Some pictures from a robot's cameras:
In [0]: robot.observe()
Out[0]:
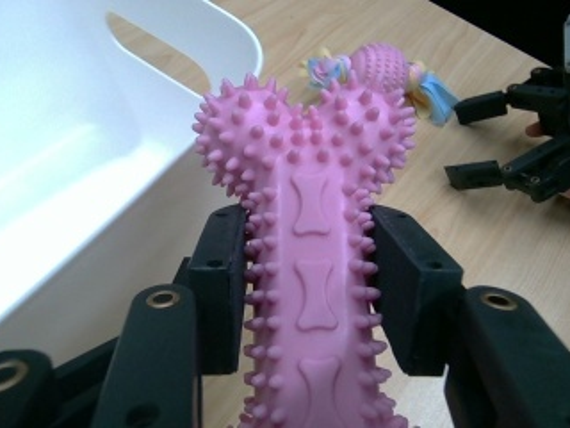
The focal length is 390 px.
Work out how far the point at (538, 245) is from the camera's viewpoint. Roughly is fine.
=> 316 mm
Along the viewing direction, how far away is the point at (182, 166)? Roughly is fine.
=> 136 mm
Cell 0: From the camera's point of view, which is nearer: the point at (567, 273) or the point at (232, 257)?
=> the point at (232, 257)
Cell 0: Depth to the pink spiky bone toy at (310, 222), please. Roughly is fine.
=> 89 mm
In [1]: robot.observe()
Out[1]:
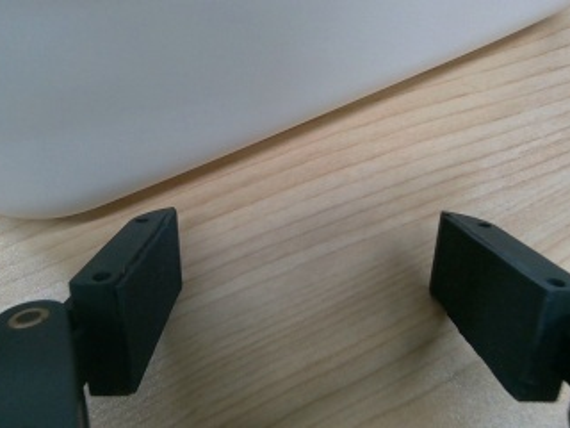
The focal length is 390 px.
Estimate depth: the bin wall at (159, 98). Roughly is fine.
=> 80 mm
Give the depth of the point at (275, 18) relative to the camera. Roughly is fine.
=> 81 mm
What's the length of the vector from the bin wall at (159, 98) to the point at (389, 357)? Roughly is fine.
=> 83 mm
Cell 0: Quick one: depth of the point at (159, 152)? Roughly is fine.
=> 298 mm
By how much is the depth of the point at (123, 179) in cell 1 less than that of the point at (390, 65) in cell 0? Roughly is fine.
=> 230 mm
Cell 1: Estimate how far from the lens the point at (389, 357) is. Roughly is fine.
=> 100 mm
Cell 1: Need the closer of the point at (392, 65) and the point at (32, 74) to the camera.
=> the point at (32, 74)
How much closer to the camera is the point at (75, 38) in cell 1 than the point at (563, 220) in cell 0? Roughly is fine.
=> 265 mm
